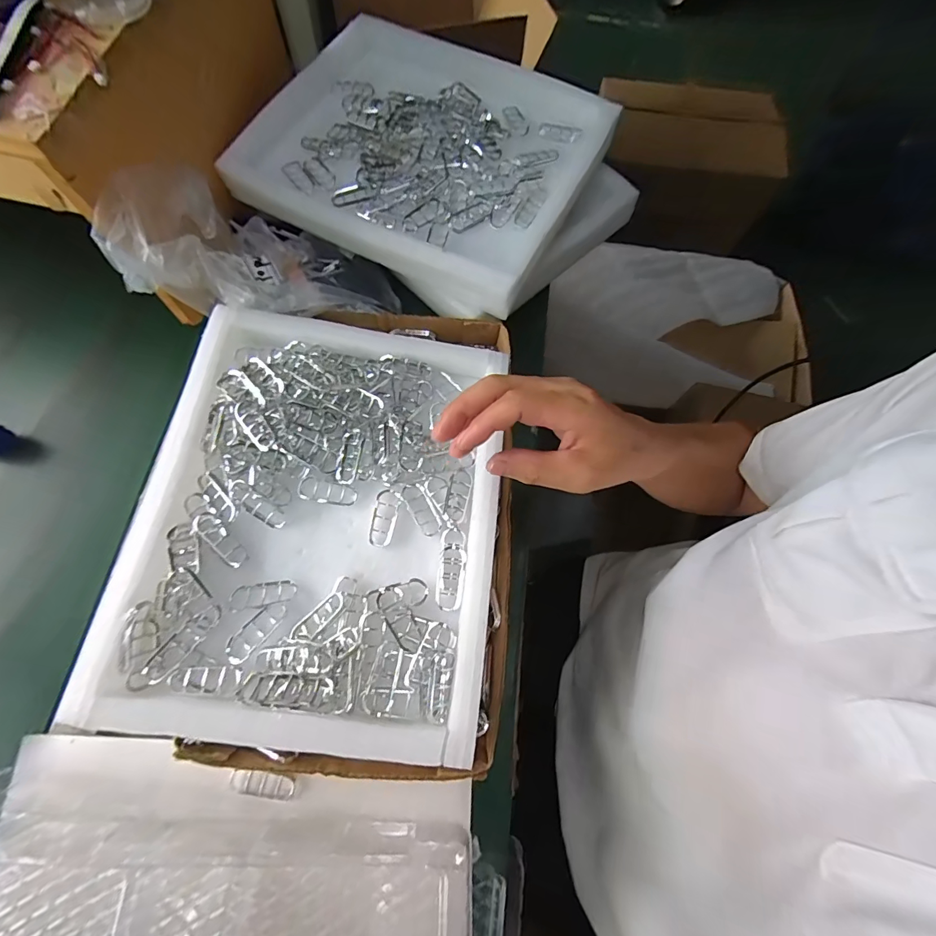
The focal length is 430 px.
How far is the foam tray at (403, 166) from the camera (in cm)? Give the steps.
Endpoints: (295, 76), (595, 245)
Physical size ≈ 39.9 cm
Apparent size = sqrt((595 - 295)^2 + (245 - 76)^2) = 344 px
Depth = focal length * physical size / apparent size = 430 * 39.9 / 344 = 49.9 cm
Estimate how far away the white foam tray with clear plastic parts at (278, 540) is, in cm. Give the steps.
Endpoints: (307, 319), (264, 752)
Physical size ≈ 36.9 cm
Apparent size = sqrt((307 - 264)^2 + (752 - 319)^2) = 435 px
Depth = focal length * physical size / apparent size = 430 * 36.9 / 435 = 36.5 cm
